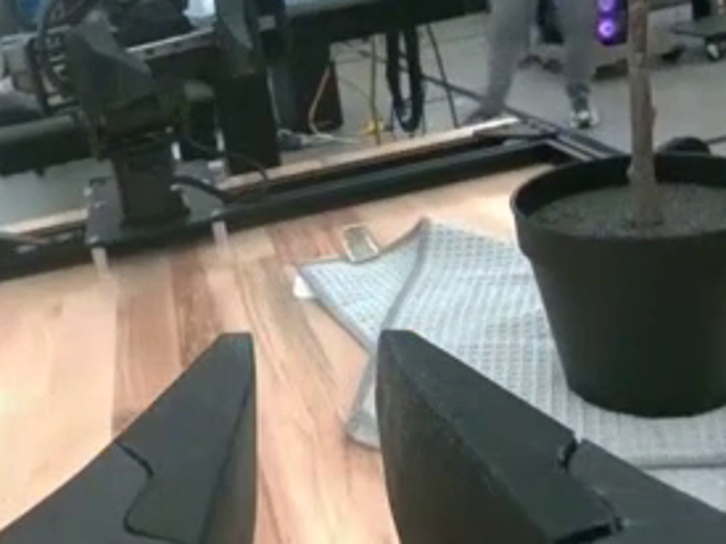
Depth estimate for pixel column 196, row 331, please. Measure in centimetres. 57.6
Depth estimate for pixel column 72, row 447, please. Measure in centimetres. 46.1
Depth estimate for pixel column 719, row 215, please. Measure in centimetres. 41.8
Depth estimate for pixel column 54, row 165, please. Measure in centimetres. 104.6
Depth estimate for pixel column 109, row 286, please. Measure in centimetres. 67.3
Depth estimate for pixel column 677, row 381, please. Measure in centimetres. 41.4
